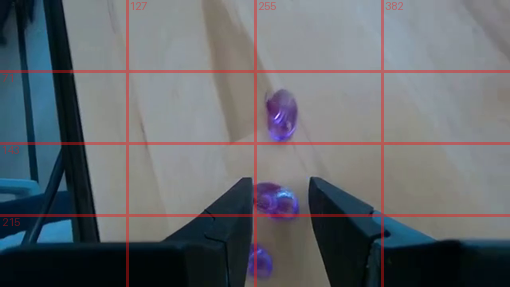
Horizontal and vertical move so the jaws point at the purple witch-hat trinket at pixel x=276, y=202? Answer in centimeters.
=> left: 0.3 / down: 0.9
